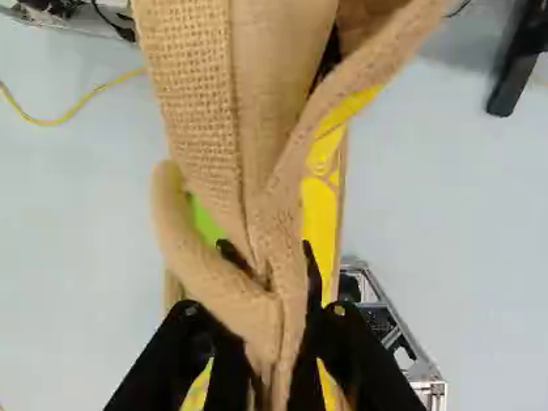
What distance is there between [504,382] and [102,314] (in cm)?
148.6

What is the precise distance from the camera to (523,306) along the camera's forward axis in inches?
43.99

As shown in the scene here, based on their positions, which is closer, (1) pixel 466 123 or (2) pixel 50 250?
(1) pixel 466 123

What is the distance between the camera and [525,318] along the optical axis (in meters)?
1.127

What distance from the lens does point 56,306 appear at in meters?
1.190

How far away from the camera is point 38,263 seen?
1.156m

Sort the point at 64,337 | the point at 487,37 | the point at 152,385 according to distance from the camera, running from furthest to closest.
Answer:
the point at 64,337
the point at 487,37
the point at 152,385

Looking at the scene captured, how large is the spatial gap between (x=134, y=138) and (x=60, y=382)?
101.5 cm

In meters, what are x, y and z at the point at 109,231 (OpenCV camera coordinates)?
(-0.603, 0.092, 1.126)

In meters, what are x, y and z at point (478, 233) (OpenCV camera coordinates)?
(0.671, 0.090, 1.068)

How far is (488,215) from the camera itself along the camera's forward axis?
3.450 ft

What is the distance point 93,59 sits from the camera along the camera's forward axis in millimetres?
987

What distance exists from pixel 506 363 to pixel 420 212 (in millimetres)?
637

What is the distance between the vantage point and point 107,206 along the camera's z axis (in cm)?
110.5

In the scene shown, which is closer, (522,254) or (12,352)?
(522,254)

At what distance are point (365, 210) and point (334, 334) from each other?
0.985 metres

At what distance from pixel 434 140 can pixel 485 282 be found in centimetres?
51.5

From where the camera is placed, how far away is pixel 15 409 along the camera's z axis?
127.8 cm

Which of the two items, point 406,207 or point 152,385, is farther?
point 406,207

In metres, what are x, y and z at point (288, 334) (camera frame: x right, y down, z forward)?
(0.004, 0.044, 0.111)

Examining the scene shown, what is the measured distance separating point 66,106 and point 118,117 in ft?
0.623

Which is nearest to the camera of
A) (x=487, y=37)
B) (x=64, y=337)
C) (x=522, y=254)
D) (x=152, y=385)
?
(x=152, y=385)

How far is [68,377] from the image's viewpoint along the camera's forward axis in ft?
4.082
